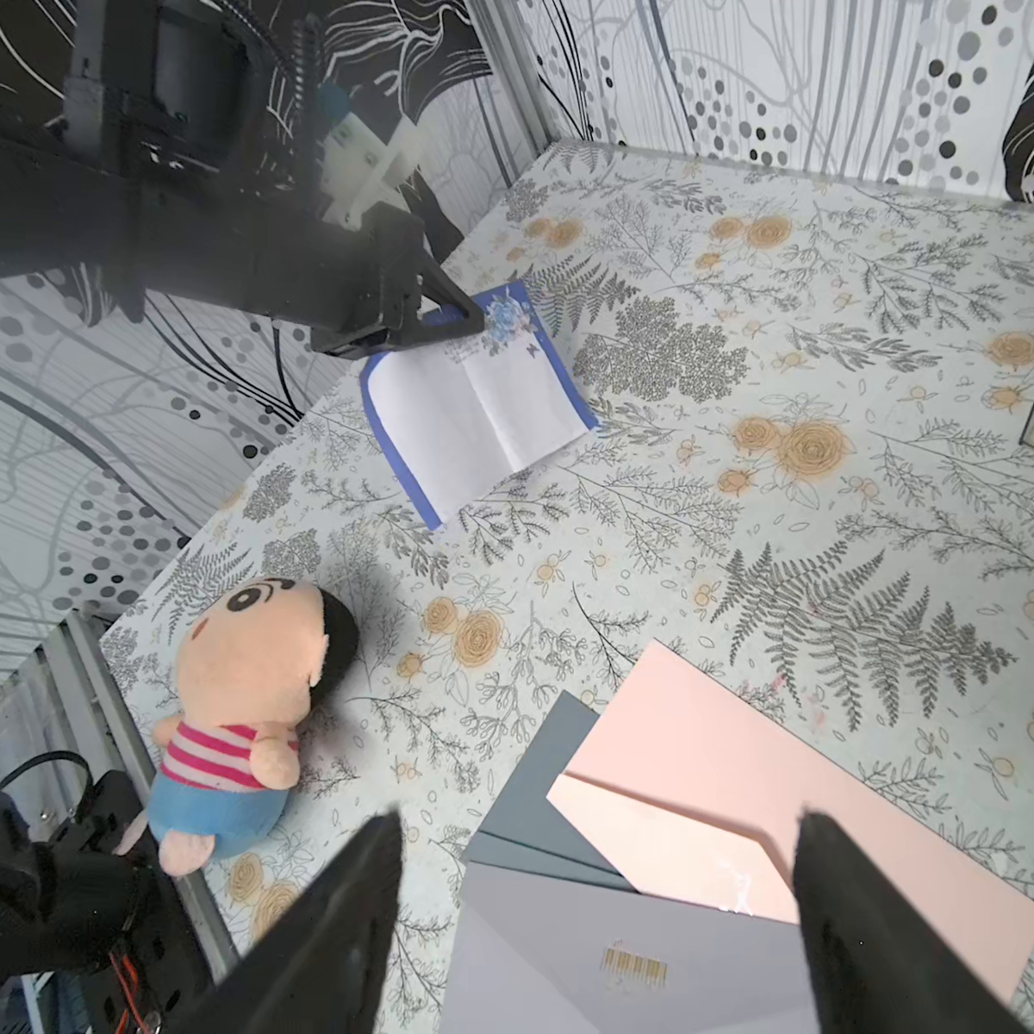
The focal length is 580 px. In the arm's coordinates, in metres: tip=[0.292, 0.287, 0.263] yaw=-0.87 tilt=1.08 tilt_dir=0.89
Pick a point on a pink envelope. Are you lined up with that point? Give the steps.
Pink envelope: at (688, 787)
Spot straight below the gripper: (758, 905)
Gap right in the image ≈ -0.031 m
Gap up in the image ≈ 0.053 m
Image right, in the arm's axes = (cos(yaw), sin(yaw)) = (cos(-0.87), sin(-0.87)) = (0.645, -0.764)
Image up, in the arm's axes = (-sin(yaw), cos(yaw)) = (0.764, 0.645)
Move = gap right * image right + gap up * image up = -0.031 * (0.645, -0.764) + 0.053 * (0.764, 0.645) = (0.020, 0.058) m
Target = tip + move = (0.292, 0.287) + (0.020, 0.058) = (0.312, 0.345) m
Distance to move = sqrt(0.020^2 + 0.058^2) = 0.061 m
Lined up (within 0.02 m)? 0.061 >= 0.02, so no
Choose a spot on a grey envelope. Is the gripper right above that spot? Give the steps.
Grey envelope: at (568, 956)
Spot straight below the gripper: (758, 905)
Gap right in the image ≈ -0.102 m
Gap up in the image ≈ -0.021 m
Image right, in the arm's axes = (cos(yaw), sin(yaw)) = (cos(-0.87), sin(-0.87)) = (0.645, -0.764)
Image up, in the arm's axes = (-sin(yaw), cos(yaw)) = (0.764, 0.645)
Move = gap right * image right + gap up * image up = -0.102 * (0.645, -0.764) + (-0.021) * (0.764, 0.645) = (-0.082, 0.064) m
Target = tip + move = (0.292, 0.287) + (-0.082, 0.064) = (0.210, 0.351) m
Distance to move = sqrt((-0.082)^2 + 0.064^2) = 0.104 m
Lined up (within 0.02 m)? 0.104 >= 0.02, so no
